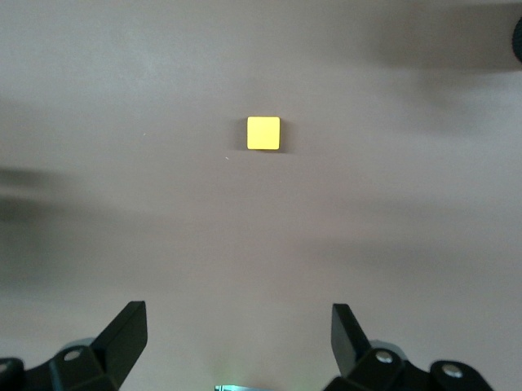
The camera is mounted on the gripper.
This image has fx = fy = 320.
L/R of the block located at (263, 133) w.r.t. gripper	Right.
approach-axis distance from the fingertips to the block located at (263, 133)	13 inches.
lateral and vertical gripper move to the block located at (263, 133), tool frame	1 inch right, 5 inches up.
